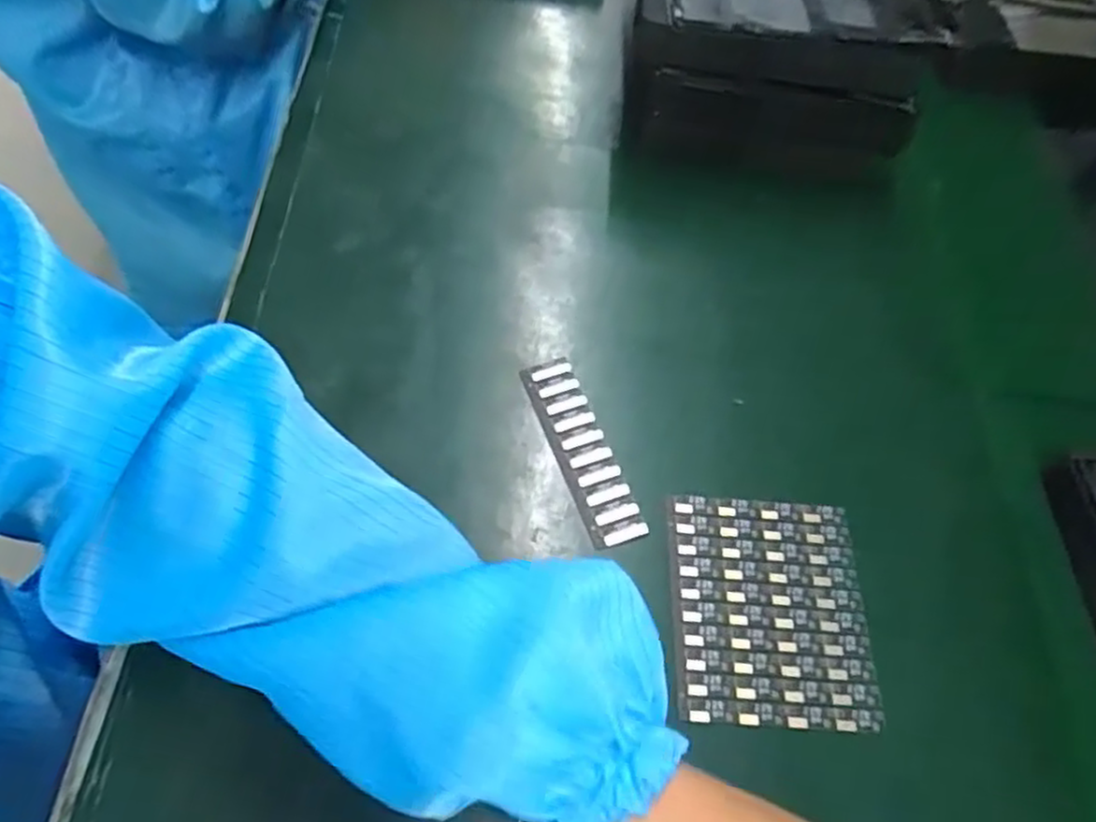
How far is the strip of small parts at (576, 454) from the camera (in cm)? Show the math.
Opposite edges: (543, 363), (624, 545)
Actual size ≈ 9.3 cm
Apparent size = sqrt((624 - 543)^2 + (545 - 363)^2) = 199 px
Focal length ≈ 750 px
Distance from the camera = focal length * actual size / apparent size = 750 * 9.3 / 199 = 35.1 cm
